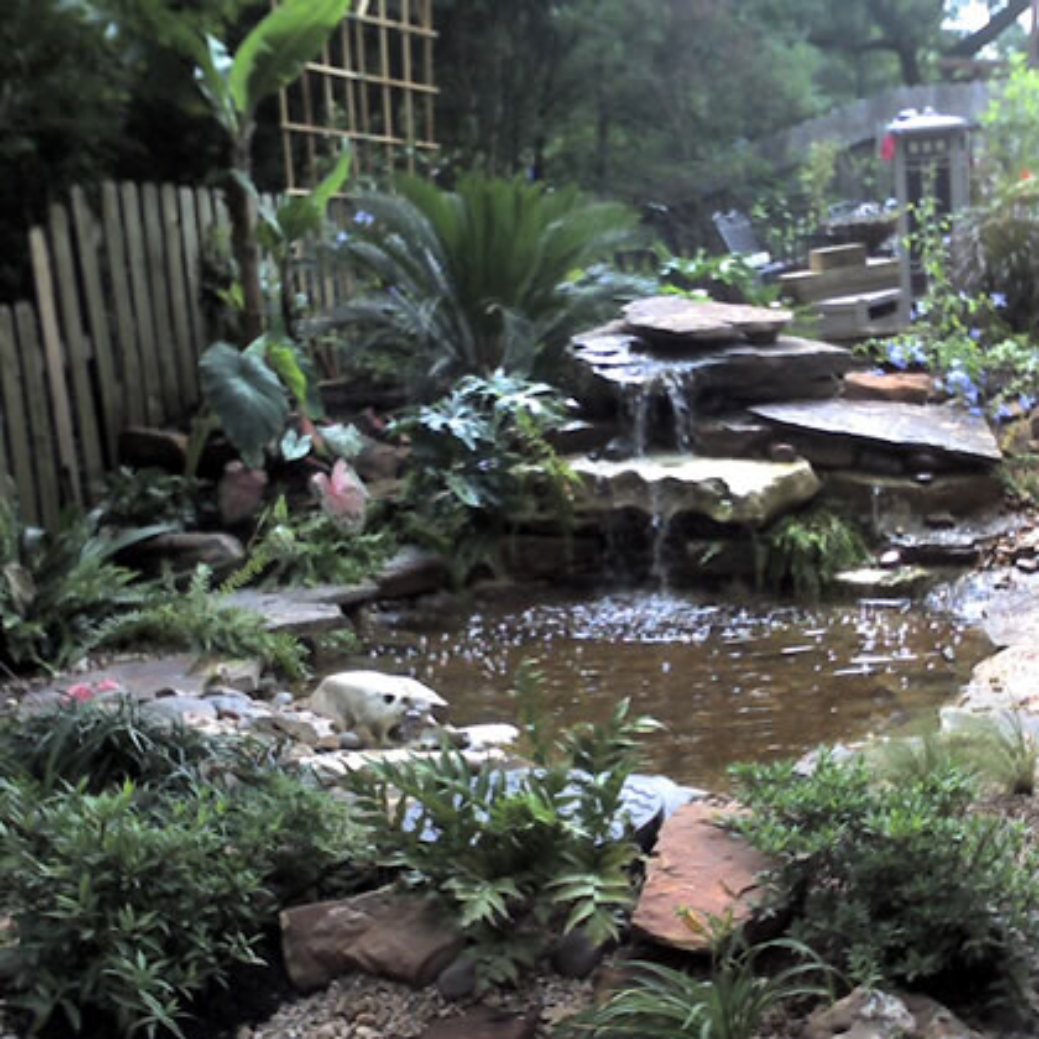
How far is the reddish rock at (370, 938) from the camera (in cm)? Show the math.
Edge pixels: (280, 944), (459, 934)
Real size ≈ 31.4 cm
Size in pixels = √((459 - 280)² + (944 - 934)²) = 179 px
Focal length ≈ 1380 px
Depth = focal length · real size / size in pixels = 1380 · 31.4 / 179 = 242.1 cm
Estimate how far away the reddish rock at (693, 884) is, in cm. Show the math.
Edge pixels: (704, 798), (704, 953)
Real size ≈ 26.6 cm
Size in pixels = 953 - 798 = 155 px
Depth = focal length · real size / size in pixels = 1380 · 26.6 / 155 = 236.8 cm
